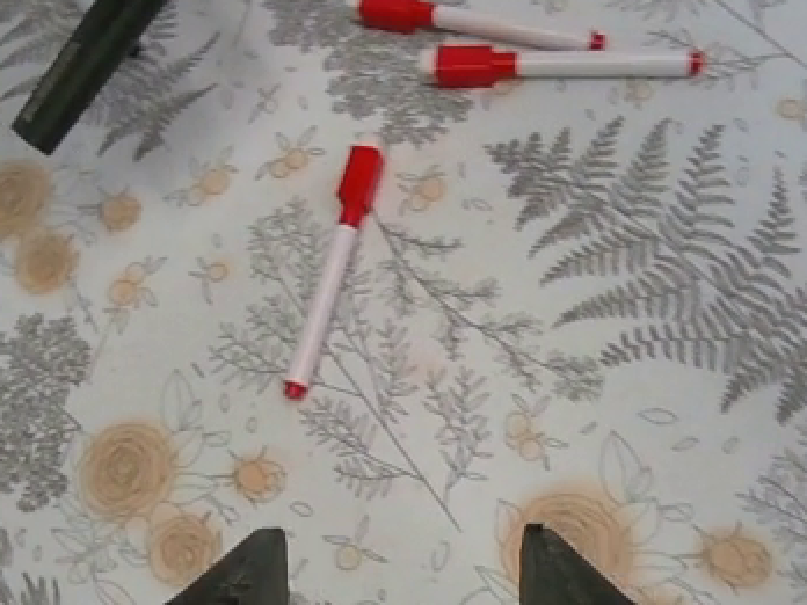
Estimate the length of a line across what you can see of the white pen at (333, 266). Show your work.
Real size ≈ 11.0 cm
Edges: (294, 400), (372, 138)
Size in pixels = √((372 - 294)² + (400 - 138)²) = 273 px
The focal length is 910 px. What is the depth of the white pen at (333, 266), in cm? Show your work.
Distance from the camera = focal length × real size / size in pixels = 910 × 11.0 / 273 = 36.7 cm
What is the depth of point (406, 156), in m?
0.370
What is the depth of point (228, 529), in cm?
34.0
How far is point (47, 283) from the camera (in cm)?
38.8
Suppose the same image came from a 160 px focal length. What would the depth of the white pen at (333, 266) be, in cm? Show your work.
Distance from the camera = focal length × real size / size in pixels = 160 × 11.0 / 273 = 6.4 cm
